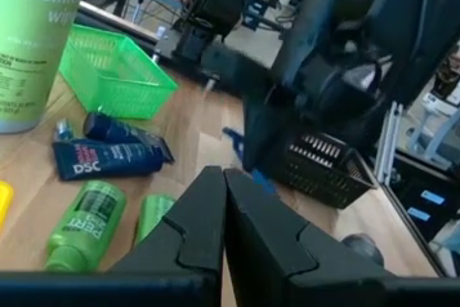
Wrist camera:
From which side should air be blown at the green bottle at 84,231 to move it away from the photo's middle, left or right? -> right
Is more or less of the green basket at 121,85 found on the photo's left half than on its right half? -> more
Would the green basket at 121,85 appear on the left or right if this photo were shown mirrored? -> right
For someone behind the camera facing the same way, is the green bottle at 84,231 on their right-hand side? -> no
